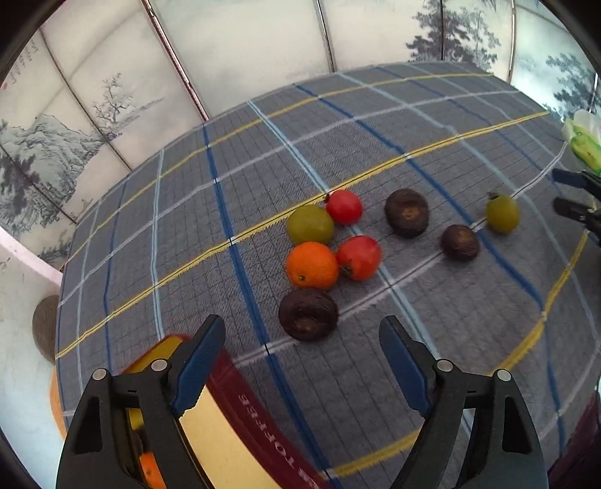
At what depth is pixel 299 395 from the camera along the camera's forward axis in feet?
0.47

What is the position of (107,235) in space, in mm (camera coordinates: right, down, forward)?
(-340, -33, 298)

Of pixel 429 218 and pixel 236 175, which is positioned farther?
pixel 236 175

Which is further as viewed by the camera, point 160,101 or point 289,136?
point 160,101

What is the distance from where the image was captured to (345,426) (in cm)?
12.4

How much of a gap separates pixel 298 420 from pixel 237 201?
22.0 centimetres

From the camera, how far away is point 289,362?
15.5 centimetres

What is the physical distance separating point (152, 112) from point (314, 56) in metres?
0.61

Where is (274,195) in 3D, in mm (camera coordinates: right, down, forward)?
(-29, -63, 237)

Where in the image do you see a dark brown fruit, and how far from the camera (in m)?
(308,314), 0.144 m

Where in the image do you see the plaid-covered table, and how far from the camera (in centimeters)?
(376, 124), 26.7 centimeters

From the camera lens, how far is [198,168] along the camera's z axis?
0.30 metres

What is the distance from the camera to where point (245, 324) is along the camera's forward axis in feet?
0.58

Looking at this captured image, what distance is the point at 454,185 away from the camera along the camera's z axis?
195 millimetres

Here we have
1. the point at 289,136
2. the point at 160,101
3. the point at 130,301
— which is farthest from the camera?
the point at 160,101

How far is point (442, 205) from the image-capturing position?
18.7cm

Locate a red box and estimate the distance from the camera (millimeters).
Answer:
(247, 410), 122 millimeters

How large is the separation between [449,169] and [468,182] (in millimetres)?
27

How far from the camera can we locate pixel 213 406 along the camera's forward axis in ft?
0.48

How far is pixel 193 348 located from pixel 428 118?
0.38 m
